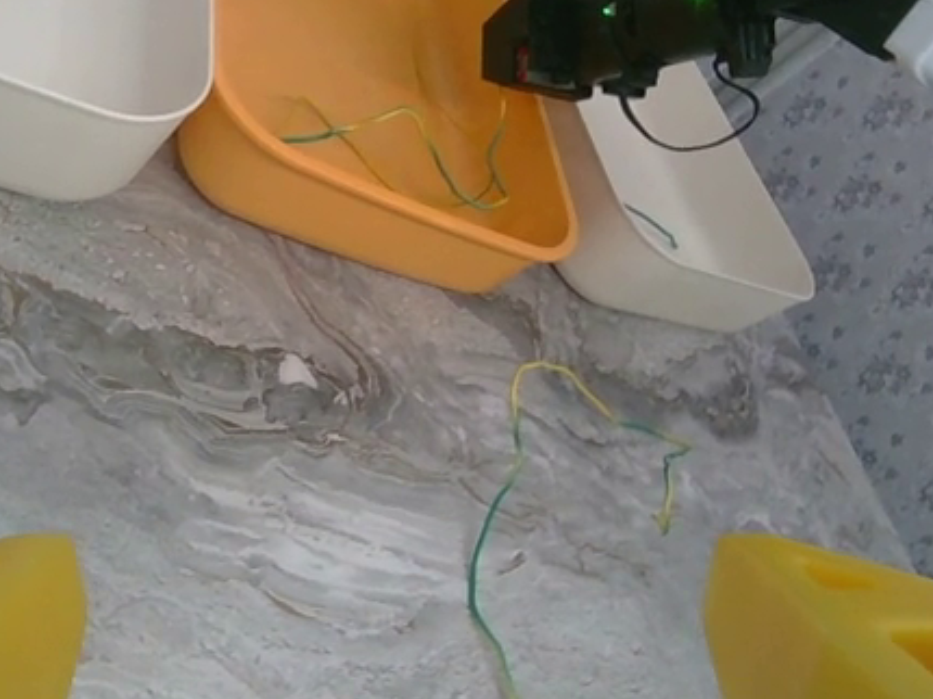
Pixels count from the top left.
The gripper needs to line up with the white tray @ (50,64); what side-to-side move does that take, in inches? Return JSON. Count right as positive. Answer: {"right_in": -6.8}
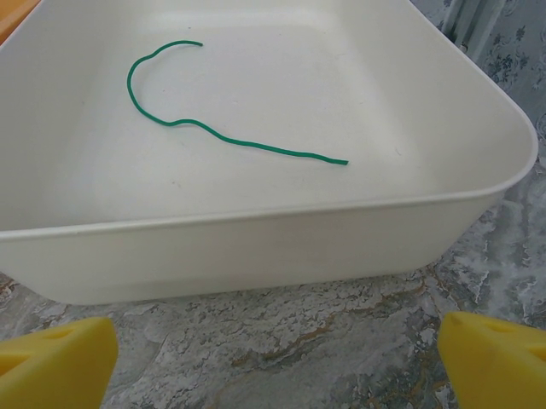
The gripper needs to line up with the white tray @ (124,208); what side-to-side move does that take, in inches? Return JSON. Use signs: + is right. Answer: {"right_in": -3.7}
